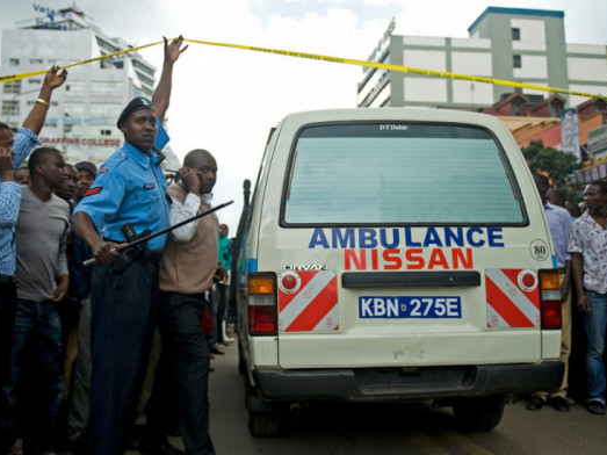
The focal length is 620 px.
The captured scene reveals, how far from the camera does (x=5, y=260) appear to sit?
126 inches

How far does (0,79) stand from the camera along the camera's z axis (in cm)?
420

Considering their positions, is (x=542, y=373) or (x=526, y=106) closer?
(x=542, y=373)

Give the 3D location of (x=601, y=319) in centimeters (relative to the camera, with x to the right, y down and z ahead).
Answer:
(242, 75, 500)

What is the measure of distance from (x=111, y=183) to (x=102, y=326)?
688mm

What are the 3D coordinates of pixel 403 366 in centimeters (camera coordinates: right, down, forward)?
(50, 70, 312)

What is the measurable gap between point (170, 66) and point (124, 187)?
4.20ft

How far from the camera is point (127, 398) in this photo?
2.89 metres

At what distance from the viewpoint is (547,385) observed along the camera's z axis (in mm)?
3139

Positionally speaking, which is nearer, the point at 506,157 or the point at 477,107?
the point at 506,157

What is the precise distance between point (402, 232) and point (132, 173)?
1408 mm

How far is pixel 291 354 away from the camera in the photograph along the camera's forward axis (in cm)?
309

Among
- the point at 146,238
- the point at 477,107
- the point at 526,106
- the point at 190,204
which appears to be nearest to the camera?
the point at 146,238

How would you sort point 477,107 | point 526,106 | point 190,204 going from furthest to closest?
point 477,107
point 526,106
point 190,204

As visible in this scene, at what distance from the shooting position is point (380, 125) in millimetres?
3504

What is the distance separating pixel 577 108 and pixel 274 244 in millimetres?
41874

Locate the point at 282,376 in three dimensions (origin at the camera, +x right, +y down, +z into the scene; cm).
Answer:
(-10, 74, 306)

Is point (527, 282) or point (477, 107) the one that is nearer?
point (527, 282)

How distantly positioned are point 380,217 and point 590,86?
83.1 meters

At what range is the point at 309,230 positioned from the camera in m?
3.20

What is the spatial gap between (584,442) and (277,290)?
2289 millimetres

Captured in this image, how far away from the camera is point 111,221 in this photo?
122 inches

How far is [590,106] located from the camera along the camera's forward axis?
39.4 metres
